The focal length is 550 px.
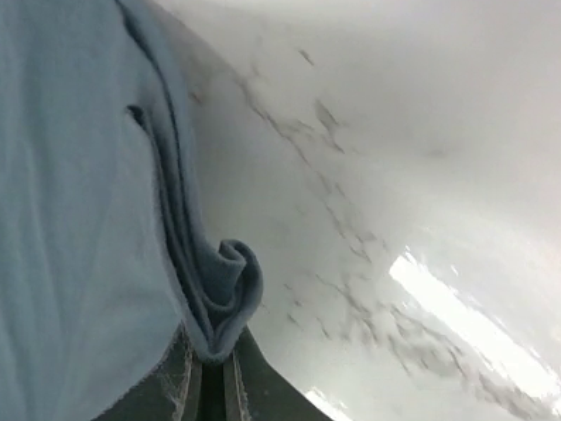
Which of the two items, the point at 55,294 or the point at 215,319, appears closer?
the point at 215,319

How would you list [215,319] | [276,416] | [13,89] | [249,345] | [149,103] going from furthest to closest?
[13,89] → [149,103] → [215,319] → [249,345] → [276,416]

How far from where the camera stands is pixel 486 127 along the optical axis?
0.581 feet

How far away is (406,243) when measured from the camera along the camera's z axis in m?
0.20

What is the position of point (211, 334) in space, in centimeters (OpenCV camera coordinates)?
(-1.7, 2.9, 12.9)

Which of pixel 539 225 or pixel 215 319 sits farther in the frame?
pixel 539 225

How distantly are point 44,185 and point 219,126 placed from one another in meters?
0.10

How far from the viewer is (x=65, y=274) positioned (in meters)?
0.27

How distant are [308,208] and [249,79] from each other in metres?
0.05

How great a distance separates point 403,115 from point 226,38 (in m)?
0.07

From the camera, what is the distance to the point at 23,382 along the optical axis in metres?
0.30

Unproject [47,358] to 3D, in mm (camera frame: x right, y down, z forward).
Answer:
(-129, 82, 289)

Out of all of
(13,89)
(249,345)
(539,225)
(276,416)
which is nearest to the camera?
(276,416)

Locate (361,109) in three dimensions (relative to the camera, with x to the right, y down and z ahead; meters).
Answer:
(0.026, -0.034, 0.192)

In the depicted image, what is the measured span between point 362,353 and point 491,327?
0.05 meters

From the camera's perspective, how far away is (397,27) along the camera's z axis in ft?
0.59

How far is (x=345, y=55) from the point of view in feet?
0.62

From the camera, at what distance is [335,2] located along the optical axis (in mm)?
187

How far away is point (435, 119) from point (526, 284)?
0.06 m

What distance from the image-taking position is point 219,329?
0.13 metres

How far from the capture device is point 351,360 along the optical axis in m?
0.22

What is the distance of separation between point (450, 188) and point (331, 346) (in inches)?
3.11

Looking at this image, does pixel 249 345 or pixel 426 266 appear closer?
pixel 249 345
